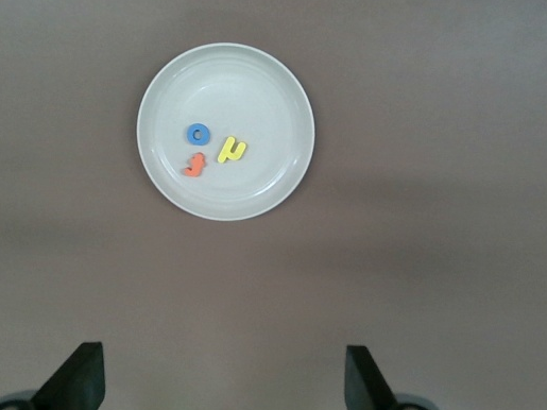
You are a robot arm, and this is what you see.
Query: how far away is the beige plate @ column 262, row 86 from the camera in this shot
Result: About 46.4 cm from the camera.
